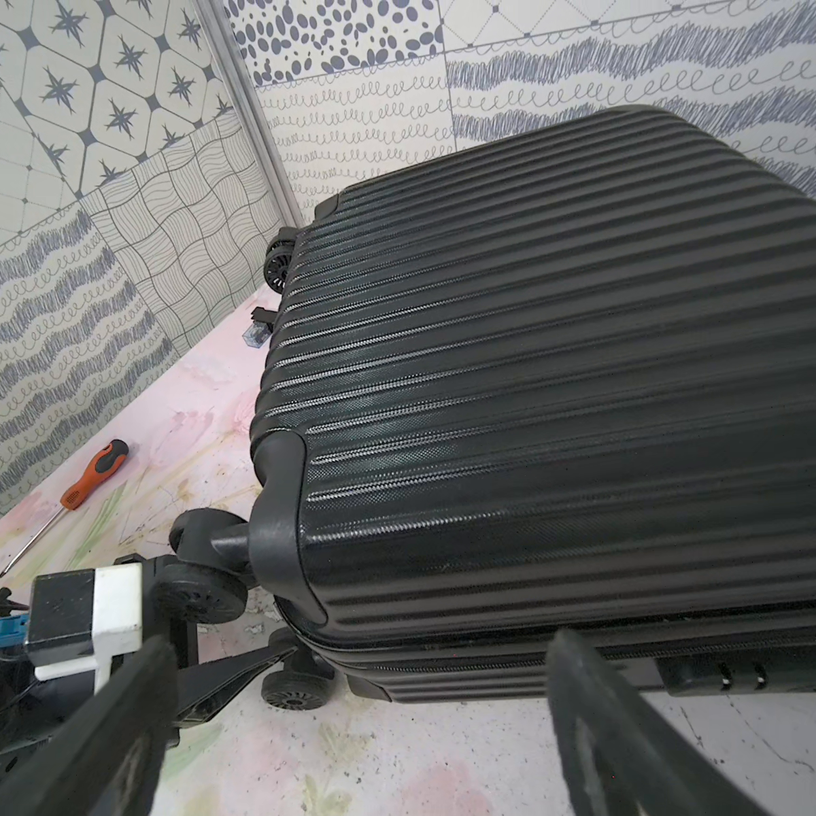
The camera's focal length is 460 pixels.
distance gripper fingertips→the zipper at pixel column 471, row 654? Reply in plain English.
The gap from the gripper tips to the zipper at pixel column 471, row 654 is around 0.161 m.
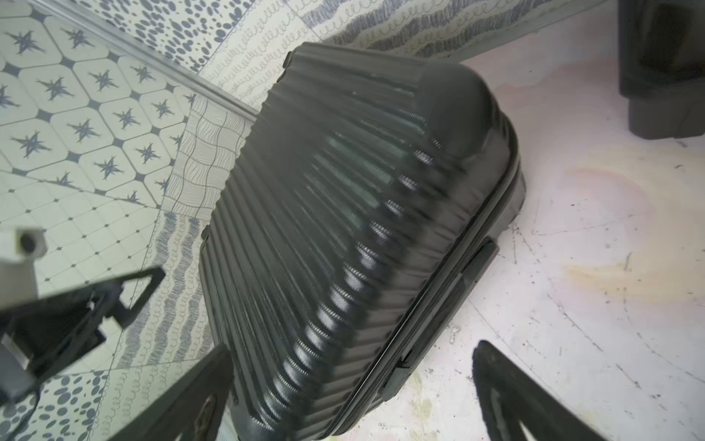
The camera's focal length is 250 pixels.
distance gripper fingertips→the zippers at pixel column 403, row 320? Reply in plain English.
The gap from the gripper tips to the zippers at pixel column 403, row 320 is around 0.151 m.
